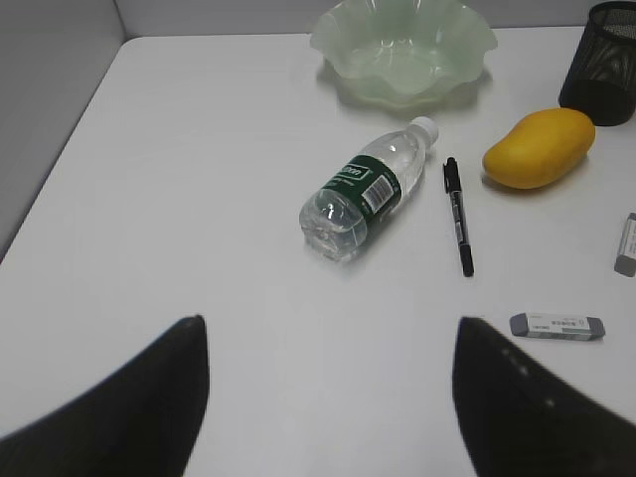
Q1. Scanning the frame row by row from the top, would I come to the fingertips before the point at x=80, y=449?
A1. yes

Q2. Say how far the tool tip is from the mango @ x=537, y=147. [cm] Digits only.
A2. 38.9

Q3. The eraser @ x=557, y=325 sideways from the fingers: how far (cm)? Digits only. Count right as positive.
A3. +17.5

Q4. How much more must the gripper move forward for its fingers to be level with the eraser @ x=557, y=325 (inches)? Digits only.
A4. 8.6

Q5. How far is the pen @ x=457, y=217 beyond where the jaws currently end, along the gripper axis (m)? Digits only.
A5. 0.317

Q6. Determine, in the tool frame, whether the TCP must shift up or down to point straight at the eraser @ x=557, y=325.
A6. down

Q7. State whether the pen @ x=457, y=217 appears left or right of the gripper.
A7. right

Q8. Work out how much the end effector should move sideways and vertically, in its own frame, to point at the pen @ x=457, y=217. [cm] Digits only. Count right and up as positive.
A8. [+12.1, -8.0]

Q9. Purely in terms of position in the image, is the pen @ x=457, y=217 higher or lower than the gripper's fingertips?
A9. higher

